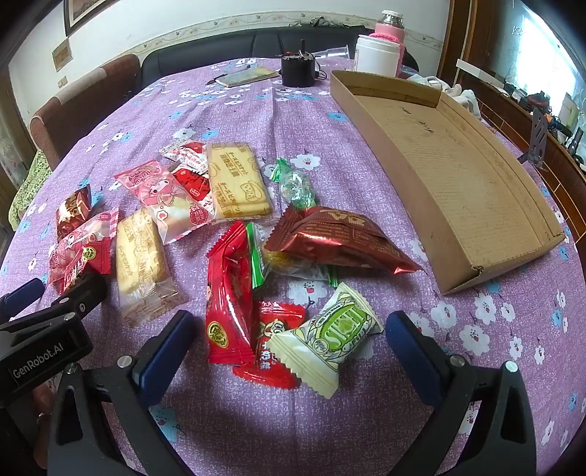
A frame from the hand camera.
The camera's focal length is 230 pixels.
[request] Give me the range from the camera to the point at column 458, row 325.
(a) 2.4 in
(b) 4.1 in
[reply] (b)
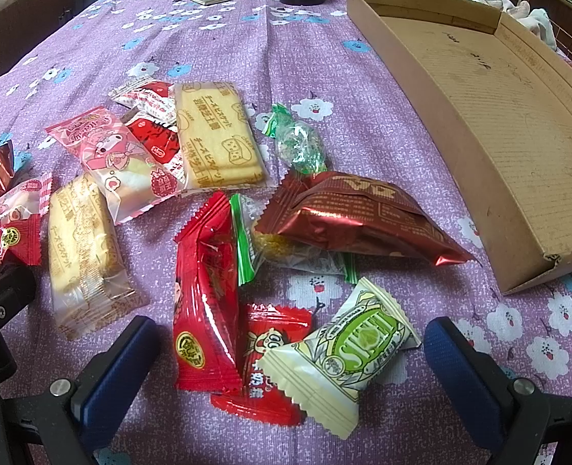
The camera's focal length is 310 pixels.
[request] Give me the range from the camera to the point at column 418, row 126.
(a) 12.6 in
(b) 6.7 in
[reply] (b)
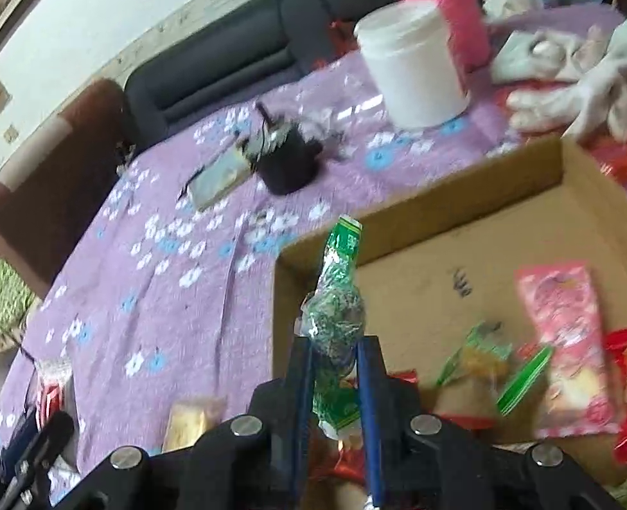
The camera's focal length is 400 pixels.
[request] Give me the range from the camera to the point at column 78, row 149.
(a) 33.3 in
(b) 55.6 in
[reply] (b)
